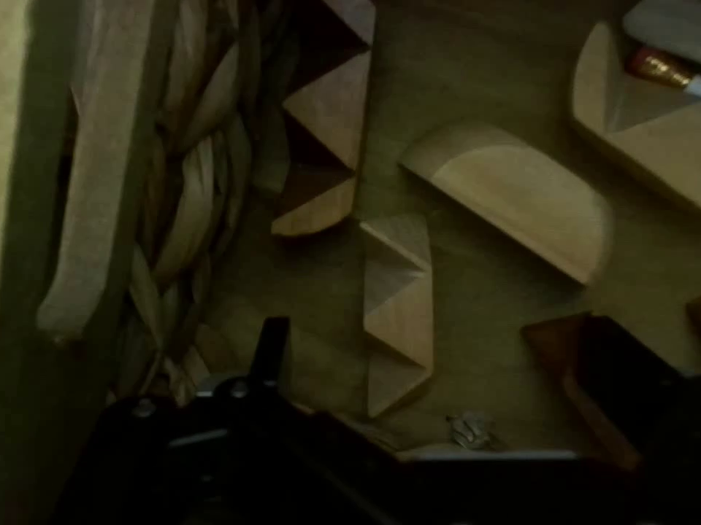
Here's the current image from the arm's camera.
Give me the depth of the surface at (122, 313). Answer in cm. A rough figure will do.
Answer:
I'd estimate 12 centimeters.
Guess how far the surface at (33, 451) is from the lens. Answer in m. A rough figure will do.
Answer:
About 0.10 meters.
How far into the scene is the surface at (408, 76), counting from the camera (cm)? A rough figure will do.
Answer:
Close to 17 centimeters.
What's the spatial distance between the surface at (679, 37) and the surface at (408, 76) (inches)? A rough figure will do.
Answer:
It comes to 3 inches.
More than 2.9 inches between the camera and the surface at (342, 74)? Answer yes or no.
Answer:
Yes.
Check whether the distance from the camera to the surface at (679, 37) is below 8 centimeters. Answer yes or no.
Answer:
No.
